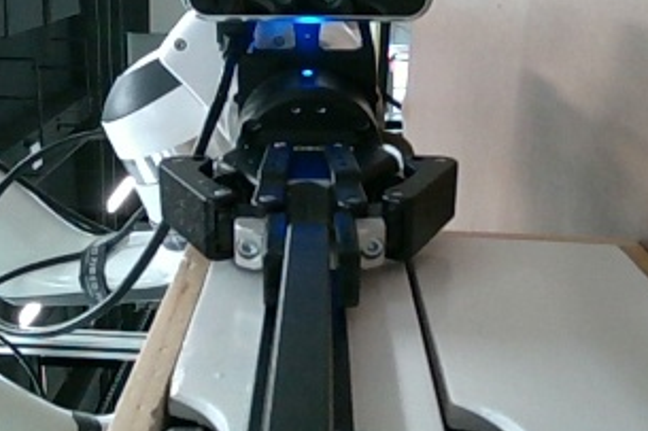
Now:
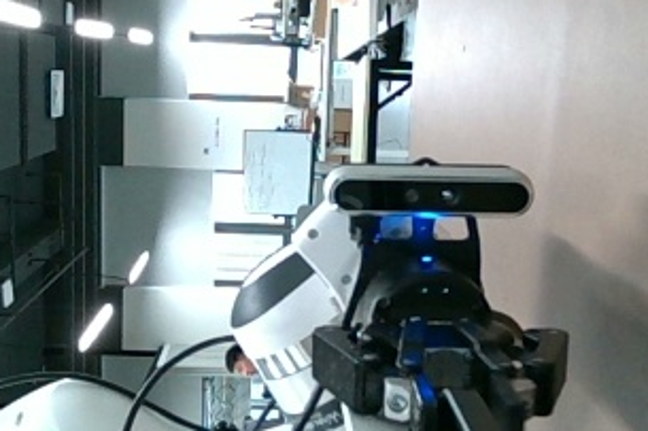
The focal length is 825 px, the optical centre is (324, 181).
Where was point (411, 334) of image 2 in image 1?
moved
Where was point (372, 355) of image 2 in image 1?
moved
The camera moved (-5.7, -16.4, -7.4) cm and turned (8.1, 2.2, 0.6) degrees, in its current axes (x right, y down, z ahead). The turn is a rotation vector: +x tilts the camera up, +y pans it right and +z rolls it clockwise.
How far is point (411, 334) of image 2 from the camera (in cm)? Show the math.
In image 1: it moved, so can't triangulate
Depth by eye ~ 36.2 cm
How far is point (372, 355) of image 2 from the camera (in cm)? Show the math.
In image 1: it moved, so can't triangulate
Depth by eye ~ 36.7 cm
